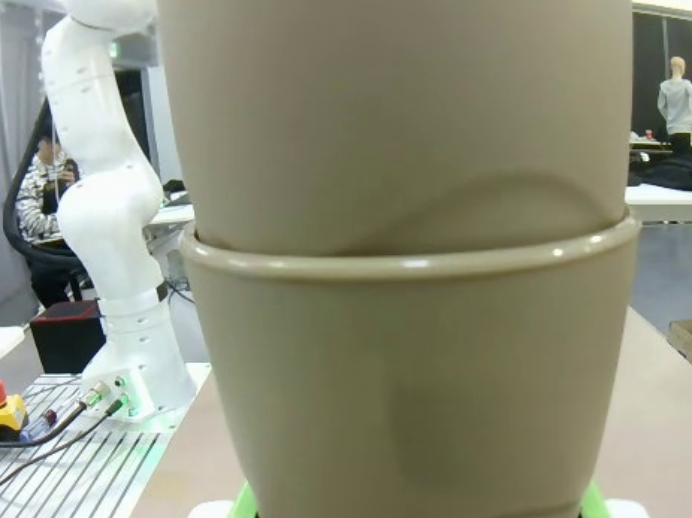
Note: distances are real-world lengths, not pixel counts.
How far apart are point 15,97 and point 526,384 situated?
486.5 cm

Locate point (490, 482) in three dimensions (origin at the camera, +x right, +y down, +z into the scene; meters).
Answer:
(0.021, 0.032, 0.070)

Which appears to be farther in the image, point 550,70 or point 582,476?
point 582,476

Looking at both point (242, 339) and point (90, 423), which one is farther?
point (90, 423)

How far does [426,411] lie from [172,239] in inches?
106.60

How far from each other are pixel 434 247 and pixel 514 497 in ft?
0.137

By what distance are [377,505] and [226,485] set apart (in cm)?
43.5

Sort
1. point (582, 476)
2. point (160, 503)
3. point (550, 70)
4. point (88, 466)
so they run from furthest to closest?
1. point (88, 466)
2. point (160, 503)
3. point (582, 476)
4. point (550, 70)

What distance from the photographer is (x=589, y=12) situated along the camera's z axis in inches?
2.20

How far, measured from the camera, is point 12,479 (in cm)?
67.2

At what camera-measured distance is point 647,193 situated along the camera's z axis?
5.656 feet

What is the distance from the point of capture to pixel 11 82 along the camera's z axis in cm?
370.4

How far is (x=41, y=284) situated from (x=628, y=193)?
10.916 feet

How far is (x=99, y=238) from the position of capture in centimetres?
71.7

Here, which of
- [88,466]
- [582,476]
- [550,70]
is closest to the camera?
[550,70]

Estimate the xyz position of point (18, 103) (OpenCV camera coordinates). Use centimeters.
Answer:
(-276.2, -135.4, 383.6)

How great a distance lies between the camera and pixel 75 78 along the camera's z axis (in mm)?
698

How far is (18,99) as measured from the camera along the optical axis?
3839mm

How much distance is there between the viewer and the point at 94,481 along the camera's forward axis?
0.678 metres

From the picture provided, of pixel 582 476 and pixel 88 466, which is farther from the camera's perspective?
pixel 88 466

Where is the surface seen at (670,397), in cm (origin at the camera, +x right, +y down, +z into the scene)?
(35.2, 14.6, 49.6)

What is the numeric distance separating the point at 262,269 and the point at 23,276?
481.9 centimetres

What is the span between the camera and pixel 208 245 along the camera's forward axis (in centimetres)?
7.3
